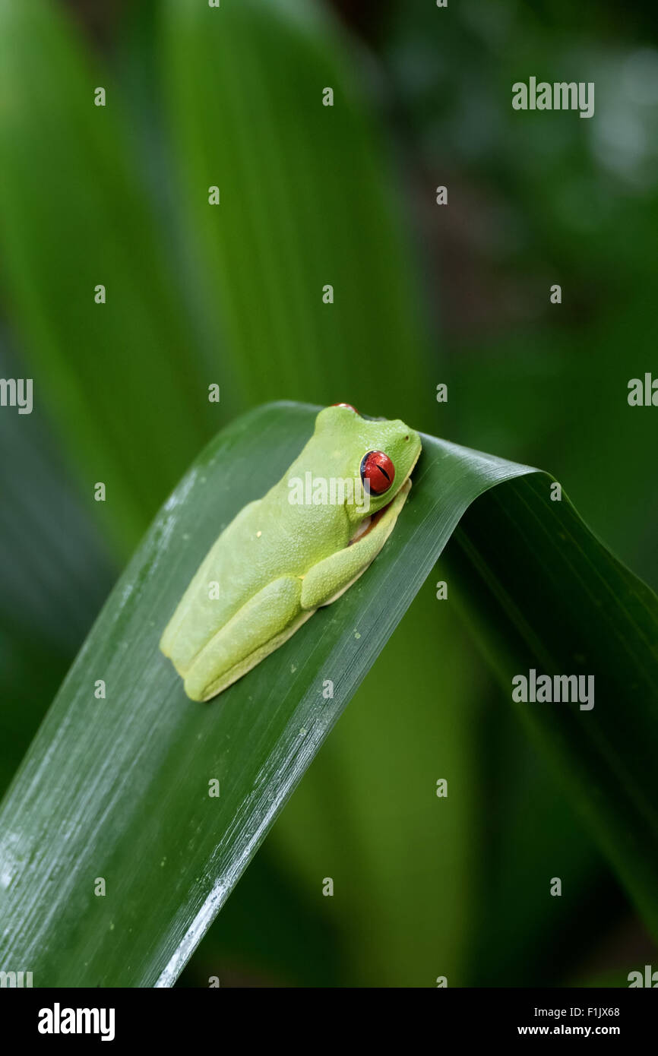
I want to know how far the green tree frog is from the camera. Tell me briefly. -> The camera is 14.8 cm from the green tree frog.
gripper aperture needed for the green tree frog? Tell me briefly. -> Just about 1.9 cm.
